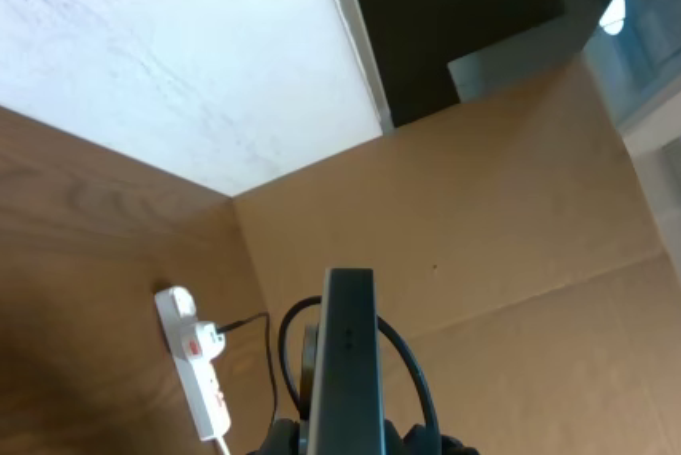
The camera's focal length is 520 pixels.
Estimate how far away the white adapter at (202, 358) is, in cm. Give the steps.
Real size ~ 20.4 cm
Opposite edges: (178, 287), (226, 429)
Apparent size = sqrt((226 - 178)**2 + (429 - 287)**2) = 150 px
Depth = focal length * real size / apparent size = 520 * 20.4 / 150 = 70.7 cm
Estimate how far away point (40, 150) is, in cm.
57.7
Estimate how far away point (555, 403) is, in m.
0.954
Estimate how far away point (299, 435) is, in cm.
8.4
